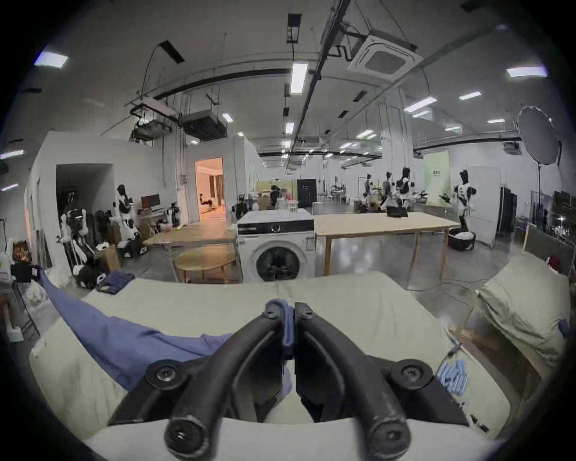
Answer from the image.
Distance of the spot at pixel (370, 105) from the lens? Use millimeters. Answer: 5190 millimeters.
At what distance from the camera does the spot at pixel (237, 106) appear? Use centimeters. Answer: The camera is 642.4 centimeters from the spot at pixel (237, 106).
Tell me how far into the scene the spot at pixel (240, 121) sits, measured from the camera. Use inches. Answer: The spot at pixel (240, 121) sits about 293.0 inches away.
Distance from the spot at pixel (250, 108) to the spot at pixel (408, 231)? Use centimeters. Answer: I'd say 858.3 centimeters.
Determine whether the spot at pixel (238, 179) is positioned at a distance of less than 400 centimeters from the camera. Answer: No.
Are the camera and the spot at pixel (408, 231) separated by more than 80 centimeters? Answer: Yes.
